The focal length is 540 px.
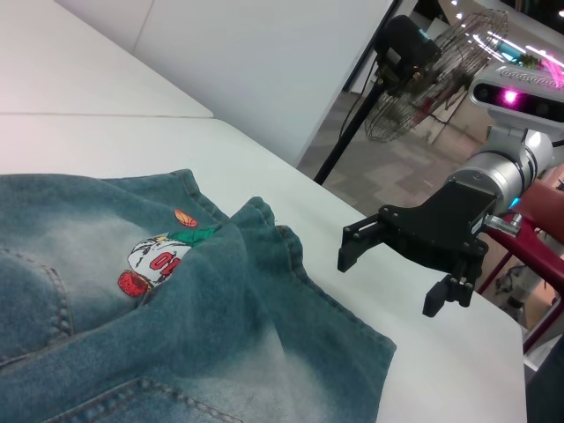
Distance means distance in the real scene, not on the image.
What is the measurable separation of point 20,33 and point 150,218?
0.451 meters

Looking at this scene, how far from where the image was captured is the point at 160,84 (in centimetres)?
91.1

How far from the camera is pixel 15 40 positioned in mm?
729

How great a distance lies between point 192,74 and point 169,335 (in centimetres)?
72.3

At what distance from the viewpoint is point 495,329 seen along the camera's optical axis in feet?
2.320

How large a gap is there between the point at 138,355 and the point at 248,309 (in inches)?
5.16

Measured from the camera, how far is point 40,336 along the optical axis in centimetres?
30.8

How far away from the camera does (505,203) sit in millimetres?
484

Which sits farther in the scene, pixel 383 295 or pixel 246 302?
pixel 383 295

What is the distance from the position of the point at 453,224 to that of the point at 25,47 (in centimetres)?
60.5

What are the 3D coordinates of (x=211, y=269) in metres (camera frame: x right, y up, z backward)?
(-0.046, -0.039, -0.384)

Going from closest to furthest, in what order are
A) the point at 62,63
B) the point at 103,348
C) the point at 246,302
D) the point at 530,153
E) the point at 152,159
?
the point at 103,348
the point at 246,302
the point at 530,153
the point at 152,159
the point at 62,63

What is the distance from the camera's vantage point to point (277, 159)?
2.883 ft

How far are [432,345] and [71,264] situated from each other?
1.233ft

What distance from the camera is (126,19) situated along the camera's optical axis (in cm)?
98.7

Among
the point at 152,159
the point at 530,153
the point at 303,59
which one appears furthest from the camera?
the point at 303,59

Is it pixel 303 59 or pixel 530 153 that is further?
pixel 303 59

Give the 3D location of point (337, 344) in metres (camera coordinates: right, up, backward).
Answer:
(0.053, -0.112, -0.464)

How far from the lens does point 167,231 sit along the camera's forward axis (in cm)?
49.0

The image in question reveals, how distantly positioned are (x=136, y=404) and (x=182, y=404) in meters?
0.029

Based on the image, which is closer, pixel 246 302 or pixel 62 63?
pixel 246 302

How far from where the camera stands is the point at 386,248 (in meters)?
0.763

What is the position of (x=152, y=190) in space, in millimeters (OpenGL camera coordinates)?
(-124, 24, -543)
